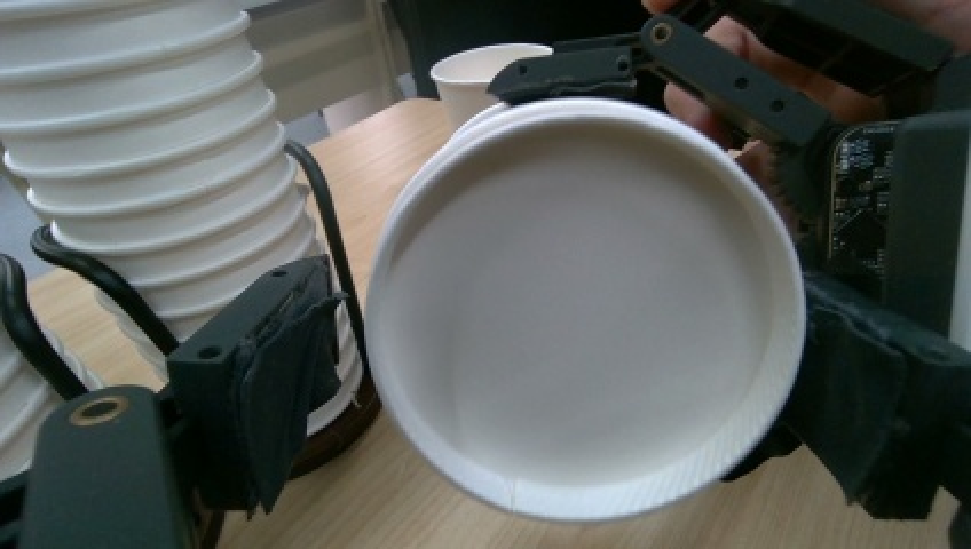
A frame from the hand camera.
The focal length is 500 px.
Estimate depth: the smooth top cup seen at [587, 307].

8.4 centimetres or so.

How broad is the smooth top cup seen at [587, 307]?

My estimate is 6.9 centimetres.

